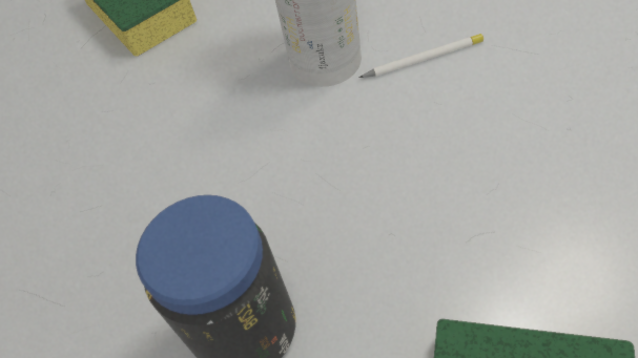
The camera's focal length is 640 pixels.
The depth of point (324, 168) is 47.1 cm.
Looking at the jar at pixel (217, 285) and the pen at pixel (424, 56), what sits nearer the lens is the jar.
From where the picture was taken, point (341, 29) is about 47.4 cm away.
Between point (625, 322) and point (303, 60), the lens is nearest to point (625, 322).
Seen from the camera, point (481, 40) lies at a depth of 51.8 cm.
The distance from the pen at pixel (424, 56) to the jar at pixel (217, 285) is 28.8 cm.
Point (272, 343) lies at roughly 36.6 cm from the camera.
